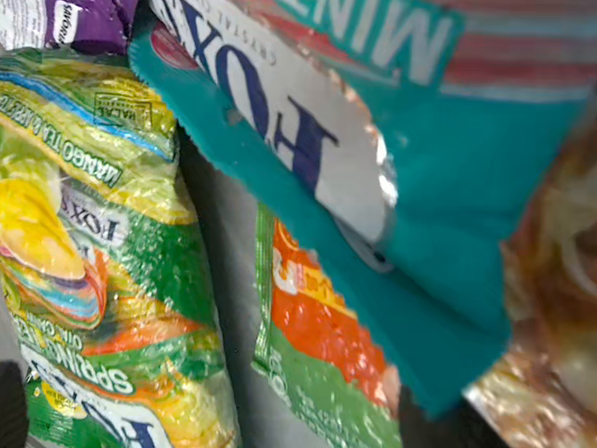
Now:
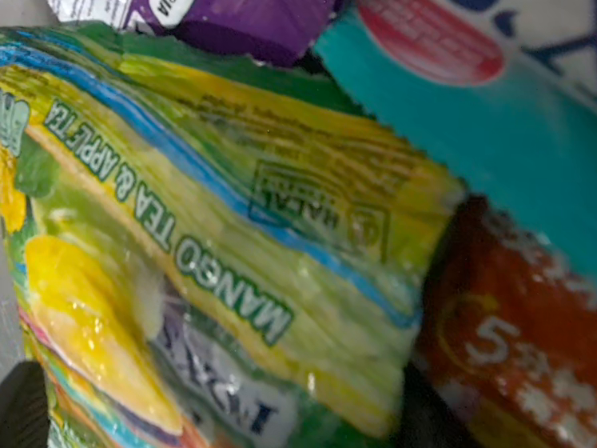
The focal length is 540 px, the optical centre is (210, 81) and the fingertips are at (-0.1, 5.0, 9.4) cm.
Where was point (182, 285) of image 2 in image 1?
[67, 168]
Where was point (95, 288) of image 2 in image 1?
[31, 202]
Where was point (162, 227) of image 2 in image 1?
[55, 141]
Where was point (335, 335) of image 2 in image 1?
[139, 174]
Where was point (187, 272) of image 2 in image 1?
[68, 160]
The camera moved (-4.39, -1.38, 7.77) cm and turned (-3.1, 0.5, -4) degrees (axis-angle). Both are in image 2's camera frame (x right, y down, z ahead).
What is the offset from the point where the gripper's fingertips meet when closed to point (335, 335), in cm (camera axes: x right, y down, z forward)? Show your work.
Same point in image 1: (139, 174)
Lens distortion: small
With the camera's turn undone = (139, 174) rotated by (3.1, -0.5, 4) degrees = (129, 139)
Shift in x = 129 - 335 = -206 px
Pixels from centre = 129 - 210 = -81 px
Depth = (focal length * move right - pixels from centre * move ahead) / shift = (540 * (-4.39) - (-81) * 7.77) / (-206) = (-2370.6 - (-629.37)) / (-206) = -1741.23 / (-206) = 8.5 cm
Right of the camera ≈ 2.0 cm
Down from the camera ≈ 3.7 cm
From the fingertips = (right, down, depth) - fingertips = (2.0, 3.7, 8.5) - (-0.1, 5.0, 9.4) = (2.1, -1.3, -0.9) cm
Would closing now pinch that exact spot? maybe
